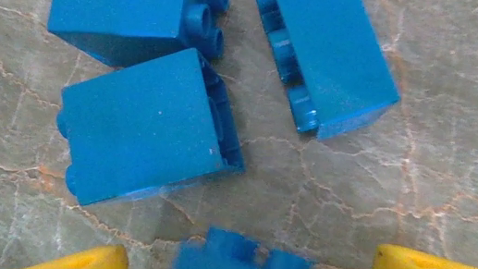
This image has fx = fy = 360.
Q: which direction does the blue brick located at (148,127) need to be dragged to reach the blue lego located at (329,57), right or left?
A: right
Q: Direction in the image for moving the blue brick located at (148,127) to the blue lego located at (329,57)? Answer up or down.
A: up
Q: Would a 50 millimetres gap between the fingers be wide enough for the blue brick located at (148,127)? Write 1 for yes and 0 for no.
A: 1
